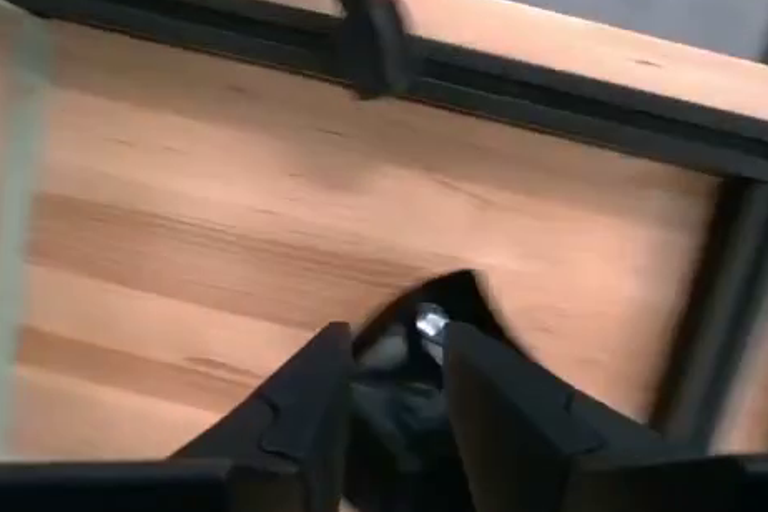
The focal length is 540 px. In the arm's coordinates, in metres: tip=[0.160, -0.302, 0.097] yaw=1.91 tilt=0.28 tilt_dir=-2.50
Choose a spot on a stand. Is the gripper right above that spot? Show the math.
Stand: pixel (429, 324)
Going straight down, the gripper lands at: (402, 272)
Offset right in the image ≈ 0.011 m
Offset up in the image ≈ -0.021 m
Image right, in the arm's axes = (cos(yaw), sin(yaw)) = (cos(1.91), sin(1.91)) = (-0.333, 0.943)
Image up, in the arm's axes = (-sin(yaw), cos(yaw)) = (-0.943, -0.333)
Move = offset right * image right + offset up * image up = 0.011 * (-0.333, 0.943) + (-0.021) * (-0.943, -0.333) = (0.016, 0.017) m
Goal = tip + move = (0.160, -0.302) + (0.016, 0.017) = (0.176, -0.285) m
Distance to move = sqrt(0.016^2 + 0.017^2) = 0.023 m
Lined up (within 0.02 m)? 0.023 >= 0.02, so no
